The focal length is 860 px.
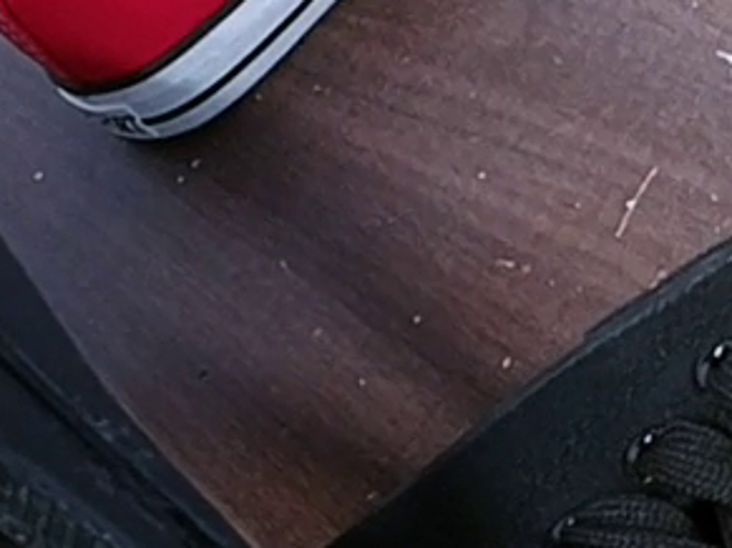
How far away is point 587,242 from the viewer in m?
0.177

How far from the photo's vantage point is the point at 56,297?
0.224 meters

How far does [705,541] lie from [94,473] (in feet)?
0.254

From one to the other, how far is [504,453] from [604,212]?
2.67 inches

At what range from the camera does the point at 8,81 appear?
10.74 inches

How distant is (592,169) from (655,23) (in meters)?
0.043

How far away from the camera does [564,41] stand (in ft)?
0.653

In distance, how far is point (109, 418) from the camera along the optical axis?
0.094m

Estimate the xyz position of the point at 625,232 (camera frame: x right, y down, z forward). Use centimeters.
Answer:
(5.5, -0.9, 17.5)

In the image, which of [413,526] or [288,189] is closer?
[413,526]

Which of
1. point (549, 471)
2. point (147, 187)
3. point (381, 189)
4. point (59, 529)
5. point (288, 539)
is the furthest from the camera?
point (147, 187)

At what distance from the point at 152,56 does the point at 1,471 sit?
146 mm

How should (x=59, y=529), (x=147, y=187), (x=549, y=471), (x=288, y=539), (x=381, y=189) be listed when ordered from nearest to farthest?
(x=59, y=529) < (x=549, y=471) < (x=288, y=539) < (x=381, y=189) < (x=147, y=187)

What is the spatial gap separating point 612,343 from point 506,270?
0.155ft

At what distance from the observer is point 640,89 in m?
0.187

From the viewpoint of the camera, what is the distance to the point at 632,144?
0.182 m

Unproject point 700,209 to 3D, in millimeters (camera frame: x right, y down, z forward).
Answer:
(71, -14, 171)

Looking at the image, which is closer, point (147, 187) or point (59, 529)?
point (59, 529)

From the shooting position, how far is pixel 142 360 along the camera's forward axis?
205 millimetres

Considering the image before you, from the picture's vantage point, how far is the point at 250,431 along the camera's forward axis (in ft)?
0.614

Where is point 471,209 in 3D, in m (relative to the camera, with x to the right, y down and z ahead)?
(0.024, -0.014, 0.190)

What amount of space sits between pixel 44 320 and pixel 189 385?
0.329ft

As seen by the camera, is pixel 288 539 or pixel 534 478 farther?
pixel 288 539
